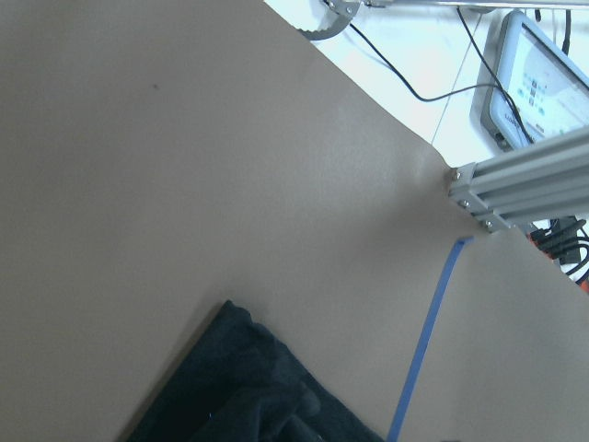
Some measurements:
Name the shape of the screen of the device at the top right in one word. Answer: Rectangular
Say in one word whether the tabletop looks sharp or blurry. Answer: Sharp
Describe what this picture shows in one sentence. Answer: A brown tabletop with a dark cloth at the bottom and a strip of blue tape, with metal framing, cables and a screen near the top right.
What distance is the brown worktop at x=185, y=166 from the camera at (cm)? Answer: 28.3 cm
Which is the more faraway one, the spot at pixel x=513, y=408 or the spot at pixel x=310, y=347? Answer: The spot at pixel x=513, y=408
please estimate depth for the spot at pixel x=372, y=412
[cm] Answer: 31.9 cm
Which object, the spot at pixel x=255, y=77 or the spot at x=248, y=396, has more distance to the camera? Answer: The spot at pixel x=255, y=77
